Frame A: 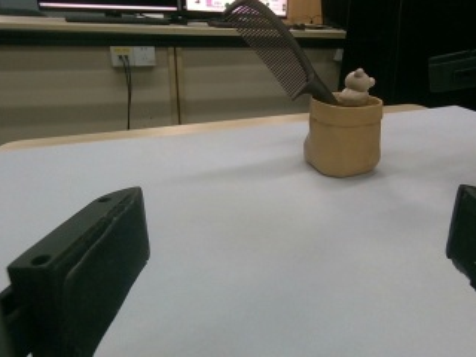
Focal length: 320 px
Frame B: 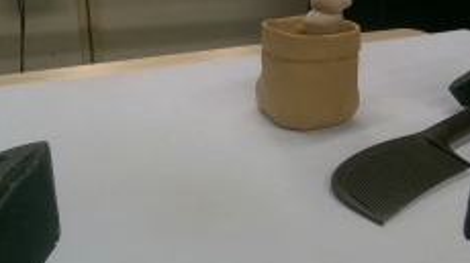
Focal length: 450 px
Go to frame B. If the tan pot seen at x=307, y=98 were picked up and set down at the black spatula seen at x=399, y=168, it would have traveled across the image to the right.
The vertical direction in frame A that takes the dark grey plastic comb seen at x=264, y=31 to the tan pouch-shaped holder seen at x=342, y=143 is down.
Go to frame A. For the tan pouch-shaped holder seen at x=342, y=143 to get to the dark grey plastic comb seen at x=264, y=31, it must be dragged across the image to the left.
